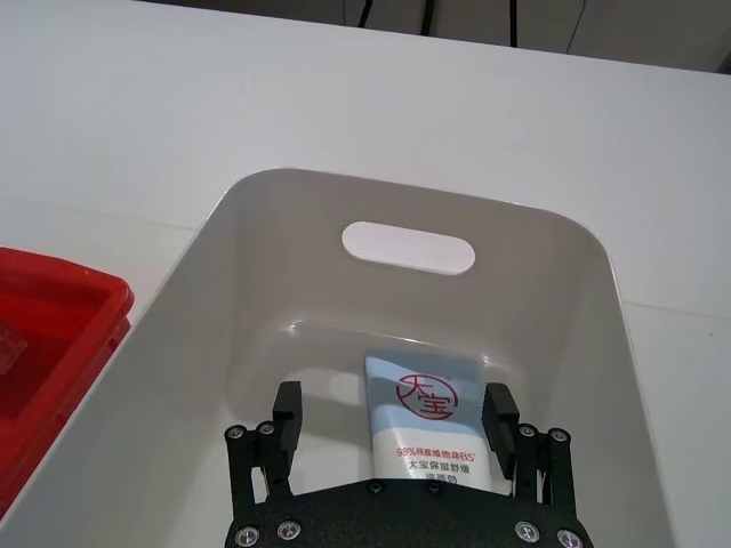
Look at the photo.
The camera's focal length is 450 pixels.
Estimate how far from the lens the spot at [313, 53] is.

60.8 cm

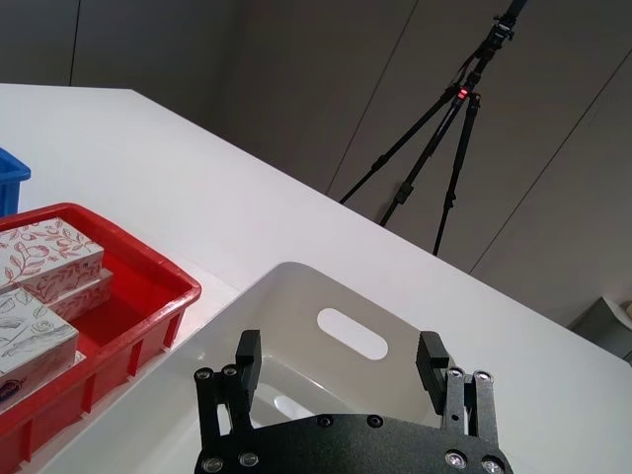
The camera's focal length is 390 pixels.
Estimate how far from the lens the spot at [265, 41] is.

161.2 cm

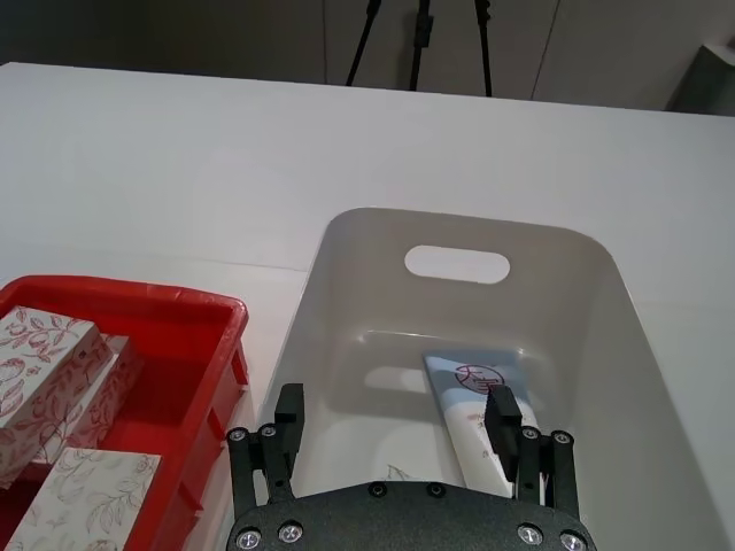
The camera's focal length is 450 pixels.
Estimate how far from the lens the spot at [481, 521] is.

9.8 cm

